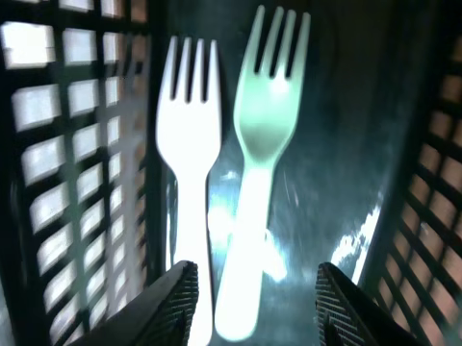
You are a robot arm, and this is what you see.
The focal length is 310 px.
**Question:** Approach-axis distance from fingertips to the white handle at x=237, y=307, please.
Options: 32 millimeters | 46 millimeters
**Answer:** 46 millimeters

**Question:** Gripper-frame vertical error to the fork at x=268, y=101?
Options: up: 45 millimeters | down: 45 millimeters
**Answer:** up: 45 millimeters

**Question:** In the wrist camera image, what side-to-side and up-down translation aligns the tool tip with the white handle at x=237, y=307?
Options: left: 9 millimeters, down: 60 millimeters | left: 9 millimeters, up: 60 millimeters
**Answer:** left: 9 millimeters, down: 60 millimeters

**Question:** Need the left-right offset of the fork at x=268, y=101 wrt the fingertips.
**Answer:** right: 5 millimeters

